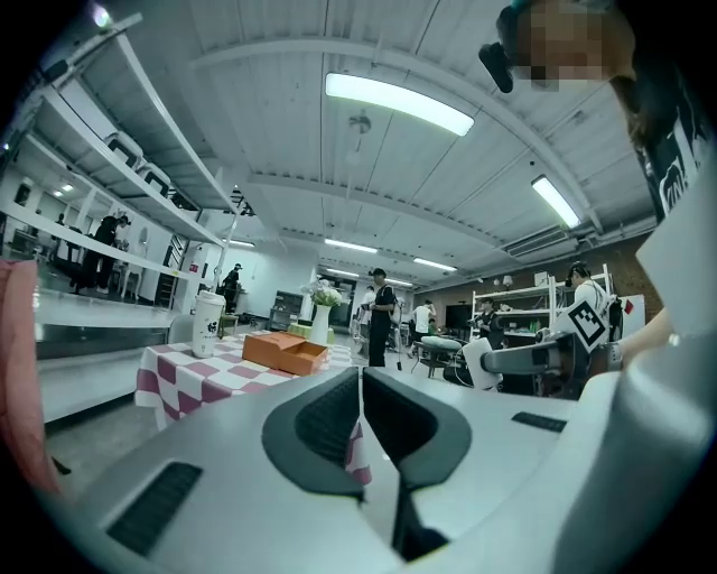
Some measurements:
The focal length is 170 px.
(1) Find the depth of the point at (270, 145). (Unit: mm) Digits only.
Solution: 1763
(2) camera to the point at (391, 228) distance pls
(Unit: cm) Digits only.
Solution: 349.8
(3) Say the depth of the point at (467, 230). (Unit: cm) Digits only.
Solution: 281.9
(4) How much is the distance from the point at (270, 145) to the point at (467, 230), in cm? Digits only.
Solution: 355.3
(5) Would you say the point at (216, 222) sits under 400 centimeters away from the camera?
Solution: Yes.
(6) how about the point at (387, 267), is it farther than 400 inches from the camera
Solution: No.
